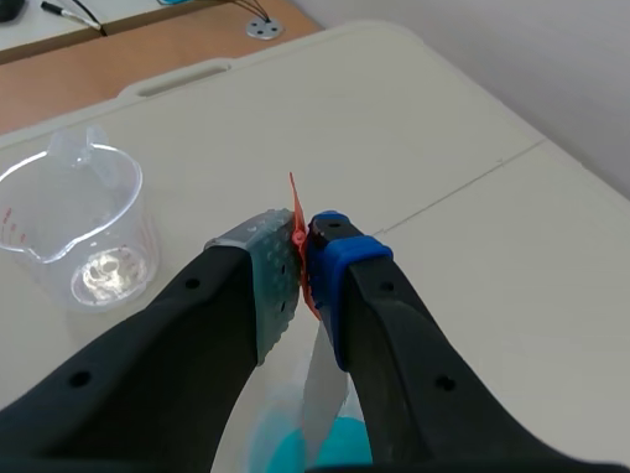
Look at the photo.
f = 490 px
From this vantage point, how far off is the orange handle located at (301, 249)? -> ~12.7 cm
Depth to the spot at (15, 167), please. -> ~32.1 cm
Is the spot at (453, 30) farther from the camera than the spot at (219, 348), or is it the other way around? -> The spot at (453, 30)
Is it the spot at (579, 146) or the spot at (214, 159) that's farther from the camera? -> The spot at (579, 146)
